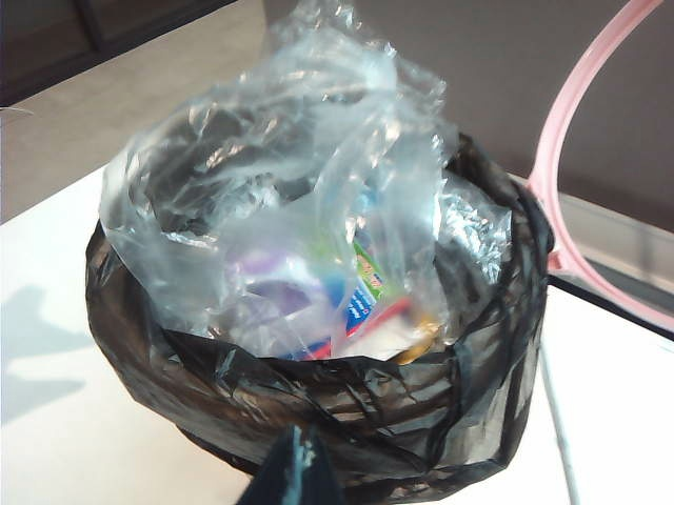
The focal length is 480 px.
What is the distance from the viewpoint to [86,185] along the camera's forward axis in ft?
2.426

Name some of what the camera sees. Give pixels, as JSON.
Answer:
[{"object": "thin plastic ring lid", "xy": [575, 169]}]

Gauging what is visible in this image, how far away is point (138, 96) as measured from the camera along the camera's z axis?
2265mm

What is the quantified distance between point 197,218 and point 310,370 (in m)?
0.101

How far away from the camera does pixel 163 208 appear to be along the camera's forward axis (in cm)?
22.6

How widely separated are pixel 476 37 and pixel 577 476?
481 mm

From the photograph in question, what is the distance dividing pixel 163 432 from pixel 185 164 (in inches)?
13.17

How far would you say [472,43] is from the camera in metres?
0.585

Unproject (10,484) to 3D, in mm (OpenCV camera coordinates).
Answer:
(-302, 212, 430)

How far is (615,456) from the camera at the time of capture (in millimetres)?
426

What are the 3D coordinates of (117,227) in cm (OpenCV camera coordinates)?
(-9.5, -1.0, 20.3)

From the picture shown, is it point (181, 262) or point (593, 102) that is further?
point (593, 102)

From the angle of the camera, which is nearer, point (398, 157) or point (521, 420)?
point (398, 157)

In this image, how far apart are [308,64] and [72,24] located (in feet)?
9.314

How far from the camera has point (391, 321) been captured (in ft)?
0.750

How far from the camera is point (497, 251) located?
0.244m

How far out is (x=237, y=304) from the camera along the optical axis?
8.95 inches

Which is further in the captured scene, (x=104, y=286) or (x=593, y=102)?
(x=593, y=102)
